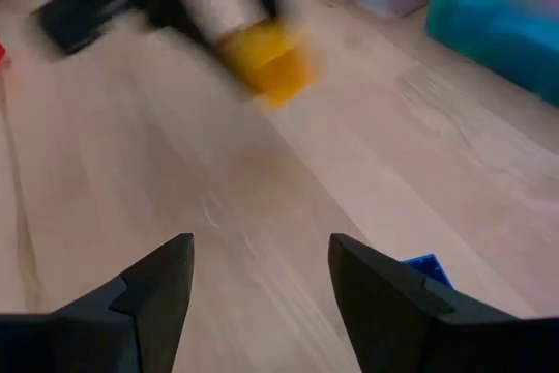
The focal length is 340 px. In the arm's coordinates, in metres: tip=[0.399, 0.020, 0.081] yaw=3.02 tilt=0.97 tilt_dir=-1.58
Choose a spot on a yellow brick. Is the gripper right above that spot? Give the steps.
Yellow brick: at (270, 60)
Where the gripper would land: (276, 313)
Offset right in the image ≈ 0.009 m
Offset up in the image ≈ 0.106 m
Image right, in the arm's axes = (cos(yaw), sin(yaw)) = (cos(3.02), sin(3.02)) = (-0.993, 0.121)
Image up, in the arm's axes = (-sin(yaw), cos(yaw)) = (-0.121, -0.993)
Move = offset right × image right + offset up × image up = 0.009 × (-0.993, 0.121) + 0.106 × (-0.121, -0.993) = (-0.022, -0.104) m
Target = tip + move = (0.399, 0.020) + (-0.022, -0.104) = (0.377, -0.084) m
Distance to move = √((-0.022)² + (-0.104)²) = 0.106 m
Lined up (within 0.02 m)? 0.106 ≥ 0.02, so no
